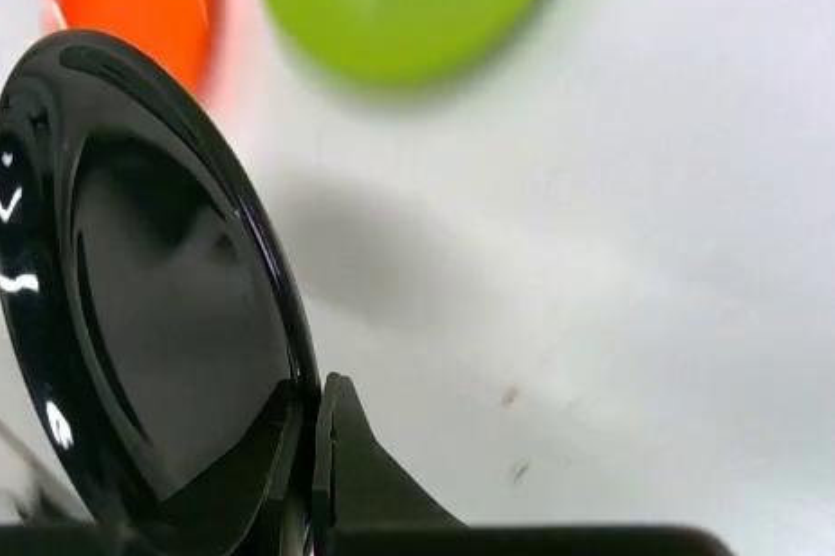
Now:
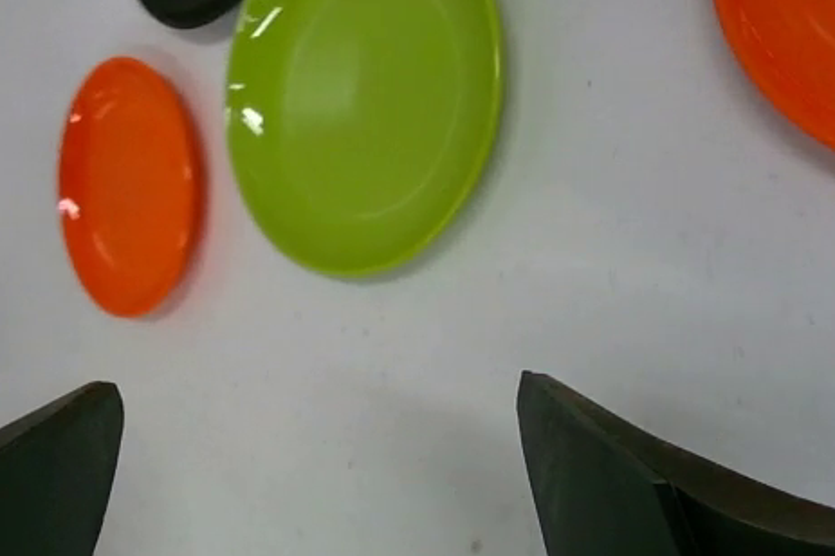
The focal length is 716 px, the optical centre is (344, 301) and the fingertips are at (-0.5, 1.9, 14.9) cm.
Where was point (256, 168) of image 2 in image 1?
out of view
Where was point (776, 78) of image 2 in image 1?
out of view
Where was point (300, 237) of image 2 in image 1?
[319, 27]
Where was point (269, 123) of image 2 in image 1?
out of view
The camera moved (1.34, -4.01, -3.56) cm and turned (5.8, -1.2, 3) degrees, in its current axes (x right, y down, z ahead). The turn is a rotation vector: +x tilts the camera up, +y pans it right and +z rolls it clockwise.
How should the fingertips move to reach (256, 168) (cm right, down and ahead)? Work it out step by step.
In image 1: out of view, so can't triangulate
Estimated depth ≈ 34.2 cm
Right of the camera = (x − centre x) × depth ÷ focal length = (256 − 344) × 34.2 ÷ 716 = -4.2 cm
Down from the camera = (y − centre y) × depth ÷ focal length = (168 − 301) × 34.2 ÷ 716 = -6.4 cm
Offset = (right, down, depth) − fingertips = (-4.2, -6.4, 34.2) − (-0.5, 1.9, 14.9) = (-3.7, -8.3, 19.3) cm
Between the fingers? no
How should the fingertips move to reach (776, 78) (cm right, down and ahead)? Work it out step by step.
In image 1: out of view, so can't triangulate
Estimated depth ≈ 19.0 cm
Right of the camera ≈ 11.6 cm
Down from the camera ≈ -6.0 cm
Offset = (right, down, depth) − fingertips = (11.6, -6.0, 19.0) − (-0.5, 1.9, 14.9) = (12.1, -7.9, 4.1) cm
Between the fingers? no
